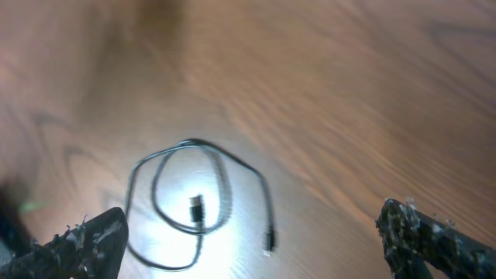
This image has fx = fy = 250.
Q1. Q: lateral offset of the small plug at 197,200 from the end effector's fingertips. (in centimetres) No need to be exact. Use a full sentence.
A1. The lateral move that lines the hand up with the small plug at 197,200 is 7 cm to the left.

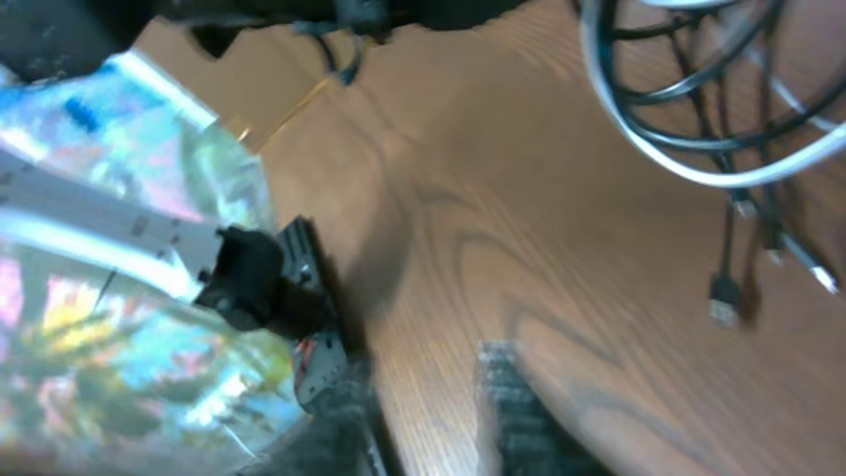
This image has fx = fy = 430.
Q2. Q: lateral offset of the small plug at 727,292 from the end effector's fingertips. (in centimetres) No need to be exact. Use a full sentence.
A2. The lateral move that lines the hand up with the small plug at 727,292 is 22 cm to the right.

